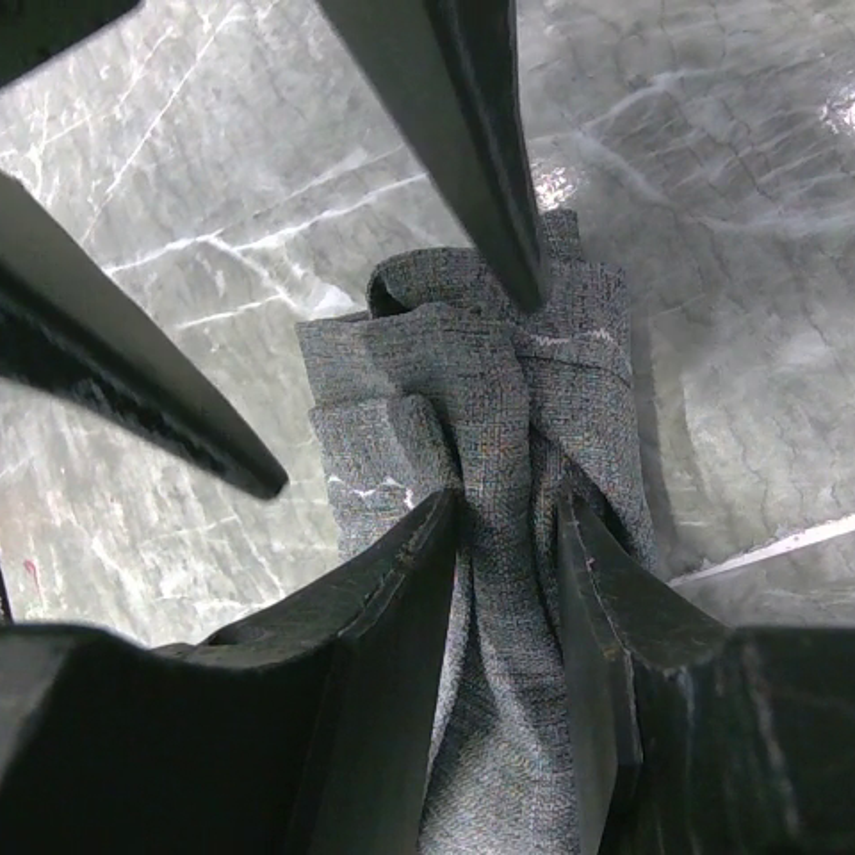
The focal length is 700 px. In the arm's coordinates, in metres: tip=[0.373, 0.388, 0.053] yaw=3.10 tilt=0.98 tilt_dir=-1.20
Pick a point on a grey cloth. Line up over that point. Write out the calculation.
Grey cloth: pixel (440, 387)
Going straight down, the gripper lands at: (503, 510)
Gap right in the picture ≈ -0.010 m
Gap up in the picture ≈ 0.026 m
Picture right, in the arm's axes = (cos(yaw), sin(yaw)) = (cos(3.10), sin(3.10)) = (-0.999, 0.042)
Picture up, in the arm's axes = (-sin(yaw), cos(yaw)) = (-0.042, -0.999)
Move = gap right * picture right + gap up * picture up = -0.010 * (-0.999, 0.042) + 0.026 * (-0.042, -0.999) = (0.009, -0.026) m
Goal = tip + move = (0.373, 0.388) + (0.009, -0.026) = (0.382, 0.362) m
Length of the move = sqrt(0.009^2 + (-0.026)^2) = 0.028 m
Lined up before moving (within 0.02 m)? 0.028 >= 0.02, so no
